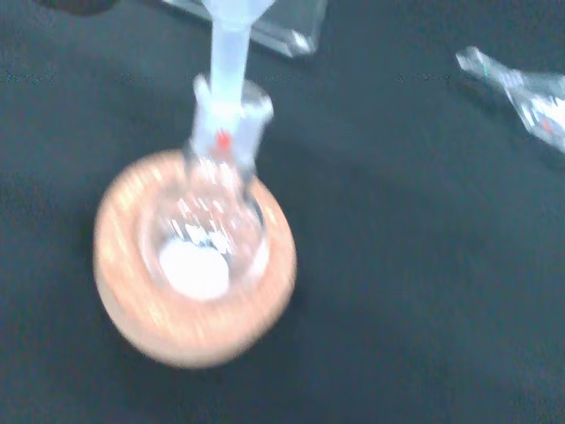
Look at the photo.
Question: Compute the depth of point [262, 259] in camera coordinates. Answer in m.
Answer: 0.22 meters

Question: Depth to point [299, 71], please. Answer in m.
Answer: 0.31 meters

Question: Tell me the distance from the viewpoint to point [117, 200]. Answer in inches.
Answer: 8 inches

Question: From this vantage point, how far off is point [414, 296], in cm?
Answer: 27 centimeters

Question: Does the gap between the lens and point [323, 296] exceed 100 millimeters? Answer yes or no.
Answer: Yes

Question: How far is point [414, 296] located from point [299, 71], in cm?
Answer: 14 centimeters

